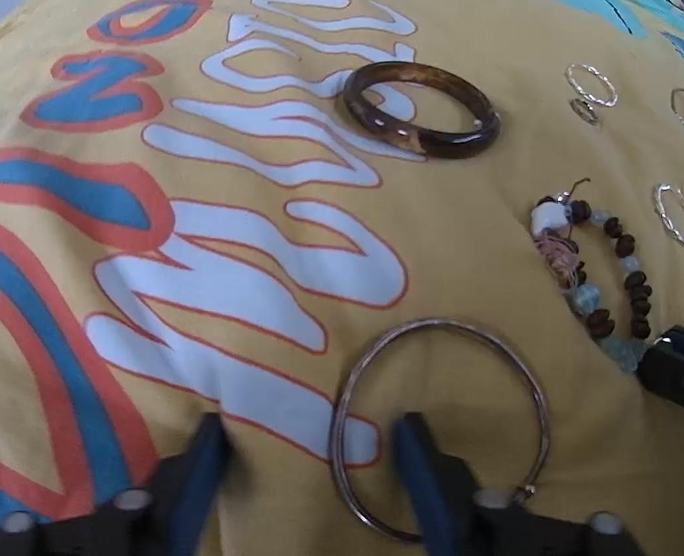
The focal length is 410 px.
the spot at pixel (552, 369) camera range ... 11.6 cm.
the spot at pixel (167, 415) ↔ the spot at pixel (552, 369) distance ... 11.8 cm.
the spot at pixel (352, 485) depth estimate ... 9.7 cm.
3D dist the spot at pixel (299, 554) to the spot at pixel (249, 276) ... 8.1 cm.
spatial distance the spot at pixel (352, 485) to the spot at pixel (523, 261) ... 9.6 cm.
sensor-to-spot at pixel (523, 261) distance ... 13.7 cm.
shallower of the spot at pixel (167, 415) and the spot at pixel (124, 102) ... The spot at pixel (167, 415).
